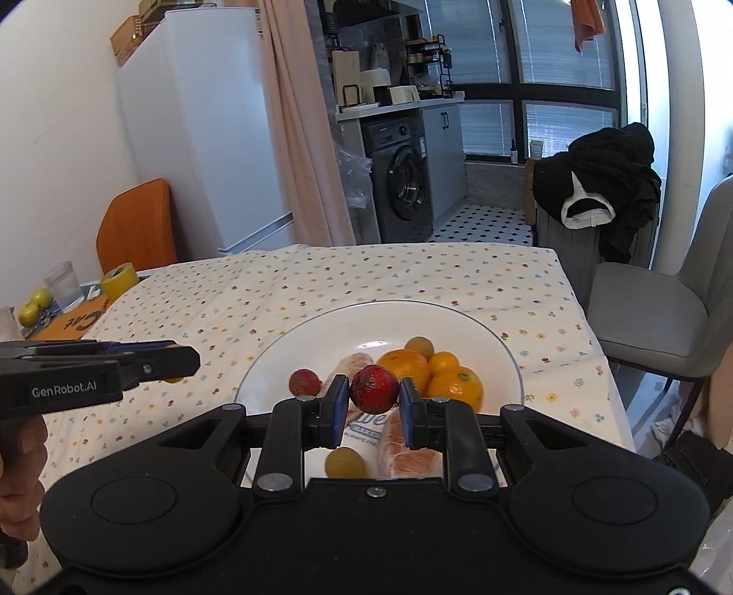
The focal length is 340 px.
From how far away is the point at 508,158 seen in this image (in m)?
2.374

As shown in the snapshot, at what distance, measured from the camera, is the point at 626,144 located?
2.499ft

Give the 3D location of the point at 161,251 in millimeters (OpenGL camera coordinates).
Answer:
(-730, 175, -978)

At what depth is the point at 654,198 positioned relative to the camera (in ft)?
2.371

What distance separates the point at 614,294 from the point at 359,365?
0.850 meters

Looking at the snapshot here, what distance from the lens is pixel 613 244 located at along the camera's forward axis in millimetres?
860

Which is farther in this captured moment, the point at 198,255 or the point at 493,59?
the point at 493,59

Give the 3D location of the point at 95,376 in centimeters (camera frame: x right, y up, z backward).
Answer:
(-12.6, -3.3, -11.1)

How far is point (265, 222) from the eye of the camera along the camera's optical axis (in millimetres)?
1166

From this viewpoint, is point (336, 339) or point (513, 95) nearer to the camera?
point (336, 339)

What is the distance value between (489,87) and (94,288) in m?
2.705

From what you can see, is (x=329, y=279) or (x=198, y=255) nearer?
(x=329, y=279)

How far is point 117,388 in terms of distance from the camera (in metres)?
0.121

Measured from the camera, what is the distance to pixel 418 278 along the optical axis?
41.4 centimetres

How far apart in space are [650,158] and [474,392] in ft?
3.618

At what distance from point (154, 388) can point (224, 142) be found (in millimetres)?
910

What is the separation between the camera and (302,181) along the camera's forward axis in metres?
1.209

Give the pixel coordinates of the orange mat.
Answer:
(73, 324)
